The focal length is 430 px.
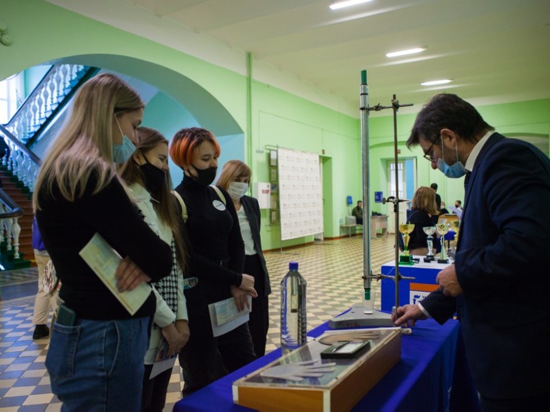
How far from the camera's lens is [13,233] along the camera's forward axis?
7.52m

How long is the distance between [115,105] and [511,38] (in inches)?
363

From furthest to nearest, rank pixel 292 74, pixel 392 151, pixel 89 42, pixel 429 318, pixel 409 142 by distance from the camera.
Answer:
pixel 392 151 → pixel 292 74 → pixel 89 42 → pixel 429 318 → pixel 409 142

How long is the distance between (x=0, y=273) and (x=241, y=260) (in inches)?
278

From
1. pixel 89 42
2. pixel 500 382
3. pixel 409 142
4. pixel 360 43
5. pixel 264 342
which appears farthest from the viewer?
pixel 360 43

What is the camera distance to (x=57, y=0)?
5581mm

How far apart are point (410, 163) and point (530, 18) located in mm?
7819

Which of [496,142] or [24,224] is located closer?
[496,142]

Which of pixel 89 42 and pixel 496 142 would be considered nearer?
pixel 496 142

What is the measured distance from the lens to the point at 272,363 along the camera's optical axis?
112 cm

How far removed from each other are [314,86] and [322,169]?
2.45m

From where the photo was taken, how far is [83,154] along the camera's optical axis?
1.04 metres

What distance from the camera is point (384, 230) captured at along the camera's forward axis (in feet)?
48.1

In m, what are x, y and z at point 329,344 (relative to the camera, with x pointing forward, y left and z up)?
(1.25, -0.16, -0.41)

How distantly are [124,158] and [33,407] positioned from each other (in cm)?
215

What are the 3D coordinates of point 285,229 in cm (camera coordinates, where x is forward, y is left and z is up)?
(997, -25, -54)

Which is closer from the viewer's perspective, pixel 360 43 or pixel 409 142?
pixel 409 142

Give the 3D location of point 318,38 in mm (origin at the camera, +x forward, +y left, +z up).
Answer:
(8261, -840, 3228)

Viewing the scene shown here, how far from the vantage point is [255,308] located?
2.53m

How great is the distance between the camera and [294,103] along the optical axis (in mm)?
10802

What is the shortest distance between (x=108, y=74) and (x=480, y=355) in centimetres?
129

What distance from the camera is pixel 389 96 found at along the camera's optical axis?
12732mm

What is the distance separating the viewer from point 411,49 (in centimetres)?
888
